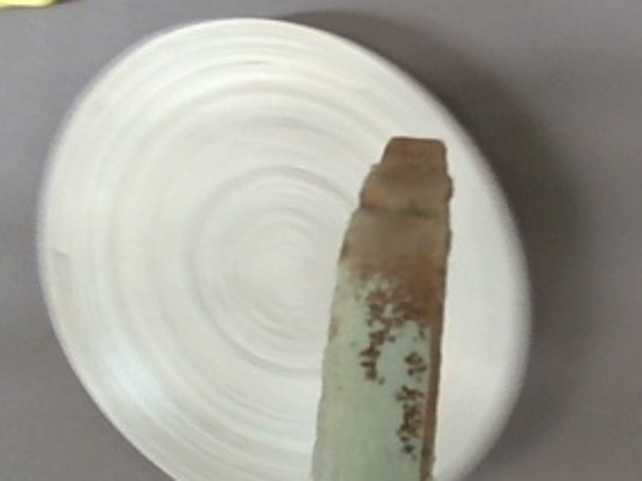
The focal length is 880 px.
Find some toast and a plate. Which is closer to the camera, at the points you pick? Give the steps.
Toast: at (384, 375), depth ≈ 13.0 cm
Plate: at (255, 309), depth ≈ 53.7 cm
Depths: 13.0 < 53.7
Closer: toast
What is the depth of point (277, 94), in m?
0.47
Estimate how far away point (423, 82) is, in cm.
47.8
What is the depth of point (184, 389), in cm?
55.9
